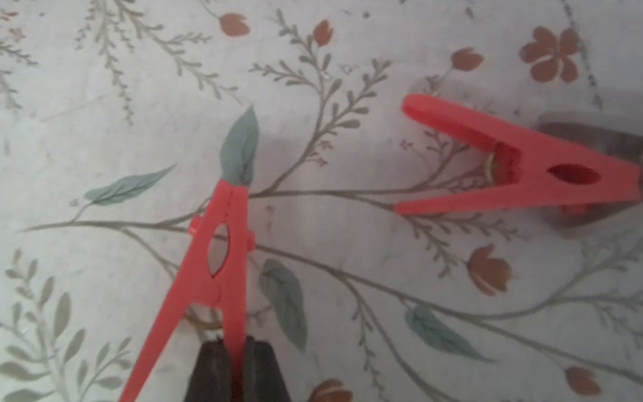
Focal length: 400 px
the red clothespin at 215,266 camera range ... 111 millimetres
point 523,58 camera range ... 127 millimetres
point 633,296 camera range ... 126 millimetres
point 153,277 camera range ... 112 millimetres
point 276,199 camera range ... 117 millimetres
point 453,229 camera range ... 122 millimetres
